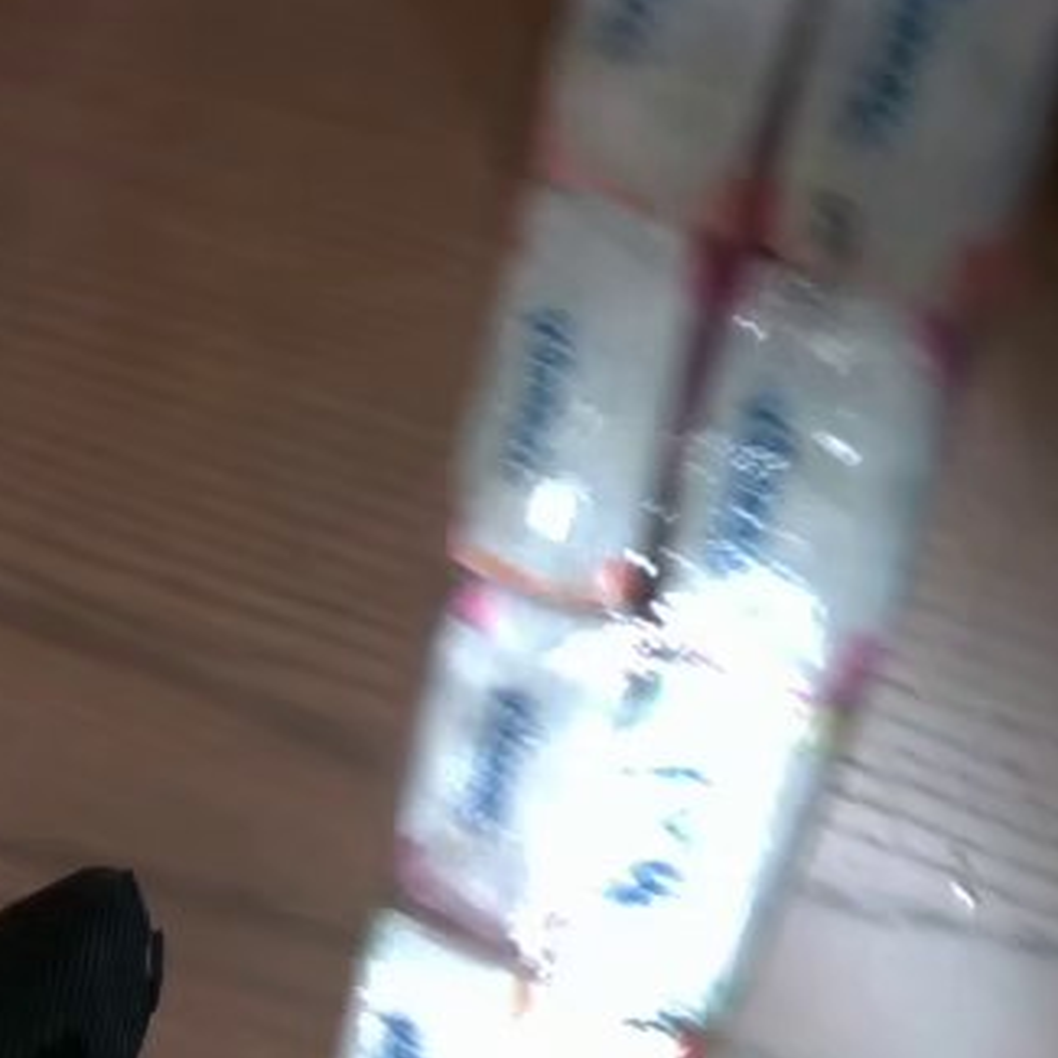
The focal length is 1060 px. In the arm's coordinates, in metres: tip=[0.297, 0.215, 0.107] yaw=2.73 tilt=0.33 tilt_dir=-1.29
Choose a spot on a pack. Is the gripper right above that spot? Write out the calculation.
Pack: pixel (688, 590)
Spot straight below the gripper: (740, 722)
Offset right in the picture ≈ -0.008 m
Offset up in the picture ≈ 0.018 m
Picture right, in the arm's axes = (cos(yaw), sin(yaw)) = (cos(2.73), sin(2.73)) = (-0.916, 0.400)
Picture up, in the arm's axes = (-sin(yaw), cos(yaw)) = (-0.400, -0.916)
Move = offset right × picture right + offset up × picture up = -0.008 × (-0.916, 0.400) + 0.018 × (-0.400, -0.916) = (0.000, -0.020) m
Target = tip + move = (0.297, 0.215) + (0.000, -0.020) = (0.297, 0.195) m
Distance to move = √(0.000² + (-0.020)²) = 0.02000 m
Lined up (within 0.02 m)? 0.02000 ≥ 0.02, so no
